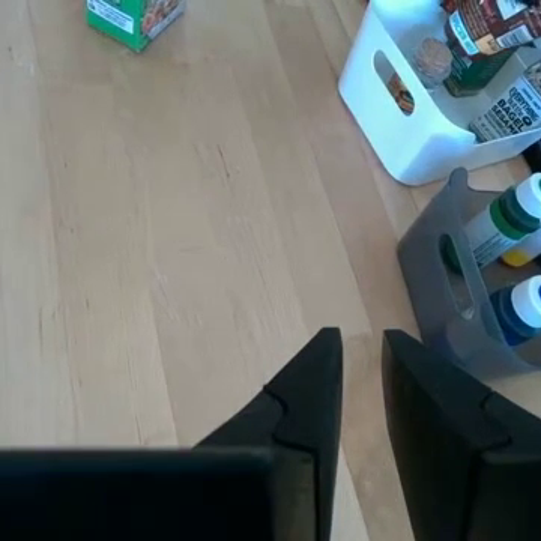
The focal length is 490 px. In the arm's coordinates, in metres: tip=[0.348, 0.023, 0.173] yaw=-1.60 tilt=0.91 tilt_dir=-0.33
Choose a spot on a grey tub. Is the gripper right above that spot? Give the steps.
Grey tub: at (492, 349)
Spot straight below the gripper: (216, 456)
Offset right in the image ~ 0.145 m
Offset up in the image ~ 0.059 m
Image right, in the arm's axes = (cos(yaw), sin(yaw)) = (cos(-1.60), sin(-1.60)) = (-0.029, -1.000)
Image up, in the arm's axes = (-sin(yaw), cos(yaw)) = (1.000, -0.029)
Move = offset right * image right + offset up * image up = 0.145 * (-0.029, -1.000) + 0.059 * (1.000, -0.029) = (0.055, -0.147) m
Goal = tip + move = (0.348, 0.023) + (0.055, -0.147) = (0.403, -0.124) m
Distance to move = sqrt(0.055**2 + (-0.147)**2) = 0.157 m
Lined up (within 0.02 m)? 0.157 >= 0.02, so no
